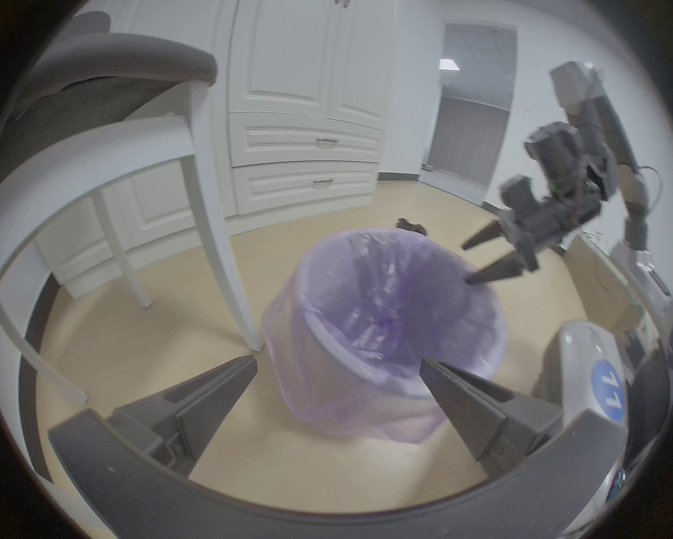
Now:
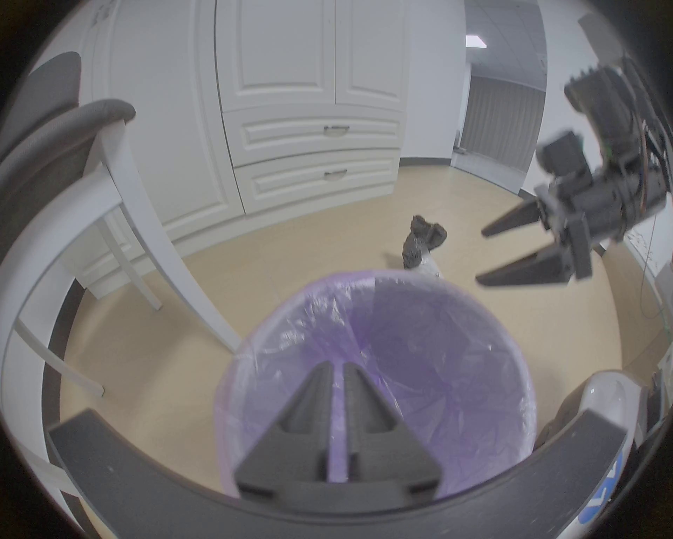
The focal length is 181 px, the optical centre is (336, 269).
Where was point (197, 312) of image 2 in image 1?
[230, 286]
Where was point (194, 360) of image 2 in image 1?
[196, 355]
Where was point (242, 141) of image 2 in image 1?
[243, 143]
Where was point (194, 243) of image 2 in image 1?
[183, 242]
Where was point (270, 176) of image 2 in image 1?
[265, 180]
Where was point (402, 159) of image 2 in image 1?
[379, 173]
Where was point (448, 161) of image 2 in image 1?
[416, 177]
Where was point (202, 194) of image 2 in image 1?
hidden
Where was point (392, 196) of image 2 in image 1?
[370, 206]
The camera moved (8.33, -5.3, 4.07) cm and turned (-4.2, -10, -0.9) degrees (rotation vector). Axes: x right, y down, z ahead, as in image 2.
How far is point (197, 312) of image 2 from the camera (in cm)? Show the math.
Same point in image 1: (230, 286)
Lens distortion: too large to triangulate
Estimated depth ~ 20.2 cm
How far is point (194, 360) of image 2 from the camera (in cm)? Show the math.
Same point in image 1: (196, 355)
Lens distortion: too large to triangulate
Estimated depth ~ 31.8 cm
